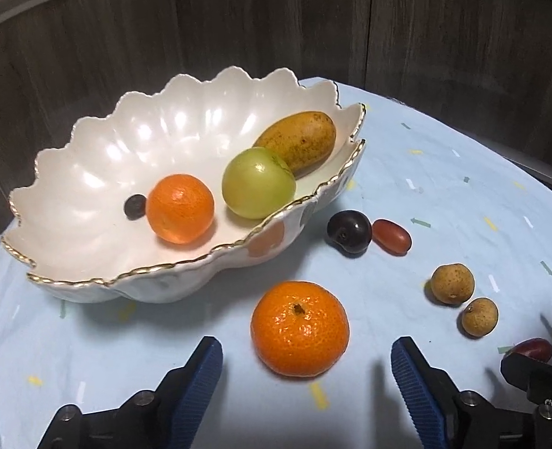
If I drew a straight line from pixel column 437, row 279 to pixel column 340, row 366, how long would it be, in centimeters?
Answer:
Roughly 7.2 cm.
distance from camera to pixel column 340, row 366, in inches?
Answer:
5.1 in.
